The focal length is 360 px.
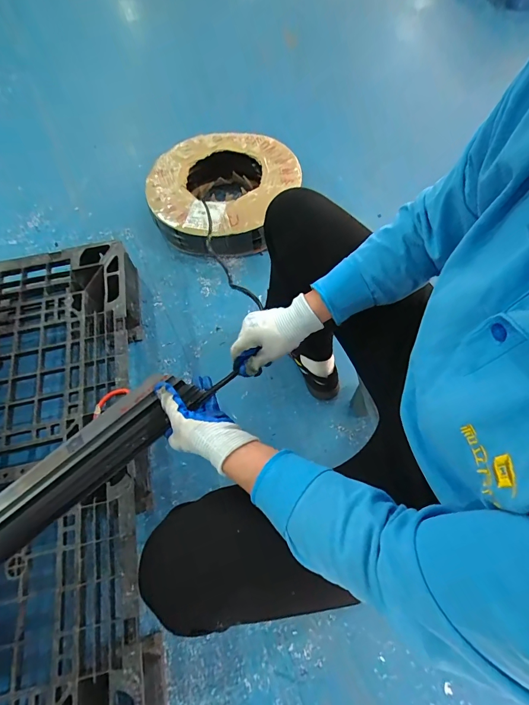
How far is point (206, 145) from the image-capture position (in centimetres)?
114.8

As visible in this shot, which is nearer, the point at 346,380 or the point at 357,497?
the point at 357,497

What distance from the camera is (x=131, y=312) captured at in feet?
3.079

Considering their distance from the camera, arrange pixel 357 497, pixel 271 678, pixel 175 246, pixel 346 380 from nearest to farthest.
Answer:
pixel 357 497, pixel 271 678, pixel 346 380, pixel 175 246

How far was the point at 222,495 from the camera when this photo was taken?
46.6 cm

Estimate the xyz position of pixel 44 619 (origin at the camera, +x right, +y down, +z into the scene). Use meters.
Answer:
(-0.433, 0.525, 0.707)

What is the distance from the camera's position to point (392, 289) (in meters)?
0.484

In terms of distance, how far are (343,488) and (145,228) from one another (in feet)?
3.483

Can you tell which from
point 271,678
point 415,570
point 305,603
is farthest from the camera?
point 271,678

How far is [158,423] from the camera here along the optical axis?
52.2cm

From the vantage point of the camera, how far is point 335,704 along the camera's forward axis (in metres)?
0.638

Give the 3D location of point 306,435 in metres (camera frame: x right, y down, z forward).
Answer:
(0.100, 0.197, 0.852)

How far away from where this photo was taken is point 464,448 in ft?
0.888

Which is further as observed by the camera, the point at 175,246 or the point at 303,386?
the point at 175,246

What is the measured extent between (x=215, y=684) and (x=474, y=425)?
728 millimetres

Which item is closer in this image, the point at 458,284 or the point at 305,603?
the point at 458,284

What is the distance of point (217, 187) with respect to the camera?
118.0cm

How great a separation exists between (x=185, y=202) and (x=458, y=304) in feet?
3.103

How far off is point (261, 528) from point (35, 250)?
3.689 feet

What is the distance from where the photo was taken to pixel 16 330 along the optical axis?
0.872m

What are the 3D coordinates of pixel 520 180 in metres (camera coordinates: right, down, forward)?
(0.175, -0.117, 0.245)

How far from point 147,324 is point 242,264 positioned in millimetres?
331

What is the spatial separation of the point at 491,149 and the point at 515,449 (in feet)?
0.718
